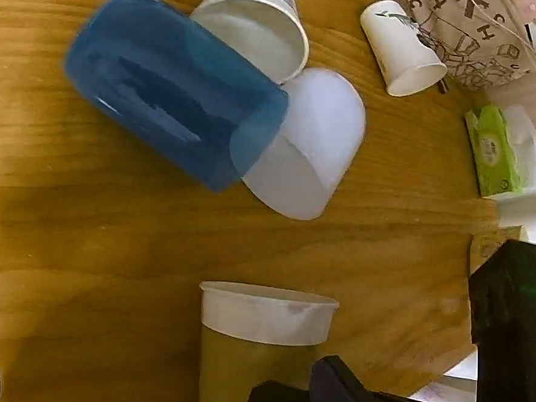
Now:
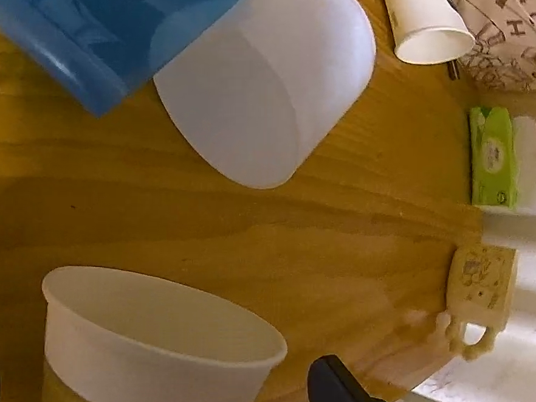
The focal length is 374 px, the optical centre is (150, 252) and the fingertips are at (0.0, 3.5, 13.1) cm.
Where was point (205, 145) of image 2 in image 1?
[265, 197]
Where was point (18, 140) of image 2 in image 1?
[146, 208]
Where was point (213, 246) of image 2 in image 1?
[280, 263]
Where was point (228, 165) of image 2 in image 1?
[283, 208]
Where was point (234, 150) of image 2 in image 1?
[284, 199]
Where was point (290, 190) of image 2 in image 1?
[325, 217]
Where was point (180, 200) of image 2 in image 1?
[255, 235]
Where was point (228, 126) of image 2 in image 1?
[278, 183]
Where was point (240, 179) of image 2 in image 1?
[292, 215]
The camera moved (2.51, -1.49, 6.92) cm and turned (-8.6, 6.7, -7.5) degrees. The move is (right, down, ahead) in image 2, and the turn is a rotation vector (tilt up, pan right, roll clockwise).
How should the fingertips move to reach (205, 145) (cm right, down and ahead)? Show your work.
Match in image 1: (265, 197)
Lens distortion: too large to triangulate
Depth ≈ 13.6 cm
Right of the camera = (x − centre x) × depth / focal length = (205 − 150) × 13.6 / 374 = 2.0 cm
Down from the camera = (y − centre y) × depth / focal length = (145 − 252) × 13.6 / 374 = -3.9 cm
From the fingertips = (right, down, depth) − fingertips = (2.0, -3.9, 13.6) − (0.0, 3.5, 13.1) = (2.0, -7.4, 0.5) cm
Would closing now pinch that exact spot? no
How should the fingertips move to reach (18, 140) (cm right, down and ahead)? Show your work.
Match in image 1: (146, 208)
Lens distortion: too large to triangulate
Depth ≈ 11.4 cm
Right of the camera ≈ -4.4 cm
Down from the camera ≈ -3.7 cm
From the fingertips = (right, down, depth) − fingertips = (-4.4, -3.7, 11.4) − (0.0, 3.5, 13.1) = (-4.4, -7.2, -1.7) cm
Would closing now pinch that exact spot? no
